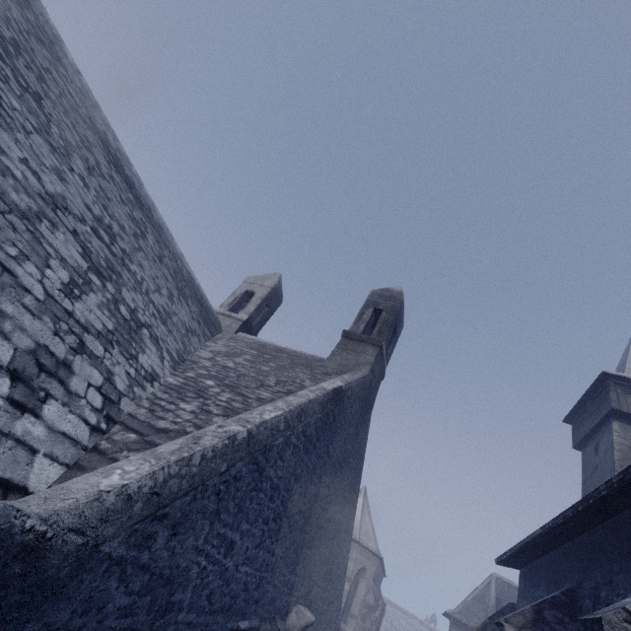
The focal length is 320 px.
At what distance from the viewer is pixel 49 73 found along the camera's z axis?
555cm

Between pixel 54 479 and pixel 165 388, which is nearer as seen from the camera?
pixel 54 479

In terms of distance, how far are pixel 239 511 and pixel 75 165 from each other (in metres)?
5.65

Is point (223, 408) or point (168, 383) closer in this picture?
point (223, 408)

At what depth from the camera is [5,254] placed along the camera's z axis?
9.57 ft

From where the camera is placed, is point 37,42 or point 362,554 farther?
point 362,554

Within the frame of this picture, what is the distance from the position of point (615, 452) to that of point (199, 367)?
15114mm

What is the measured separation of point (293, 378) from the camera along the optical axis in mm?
7160

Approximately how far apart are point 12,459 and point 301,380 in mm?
5216

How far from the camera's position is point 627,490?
5043mm

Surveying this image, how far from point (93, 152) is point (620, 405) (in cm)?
1878

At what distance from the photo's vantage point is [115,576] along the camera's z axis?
2324 millimetres

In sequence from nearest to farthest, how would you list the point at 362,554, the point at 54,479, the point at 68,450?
the point at 54,479 < the point at 68,450 < the point at 362,554

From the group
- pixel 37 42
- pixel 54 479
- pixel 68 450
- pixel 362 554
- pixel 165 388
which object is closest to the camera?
pixel 54 479

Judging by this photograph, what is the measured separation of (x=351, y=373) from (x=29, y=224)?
675 cm

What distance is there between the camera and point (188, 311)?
8.36 m

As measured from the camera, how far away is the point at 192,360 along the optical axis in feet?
22.6

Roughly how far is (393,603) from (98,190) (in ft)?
300

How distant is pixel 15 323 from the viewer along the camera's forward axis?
275cm

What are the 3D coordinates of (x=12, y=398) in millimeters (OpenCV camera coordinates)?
(-2367, 650, 2463)

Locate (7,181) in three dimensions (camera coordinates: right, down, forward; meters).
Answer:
(-3.22, -1.40, 3.30)

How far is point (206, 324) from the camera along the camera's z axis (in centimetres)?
978

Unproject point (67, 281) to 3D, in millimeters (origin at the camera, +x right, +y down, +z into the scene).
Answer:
(-2901, -398, 3691)
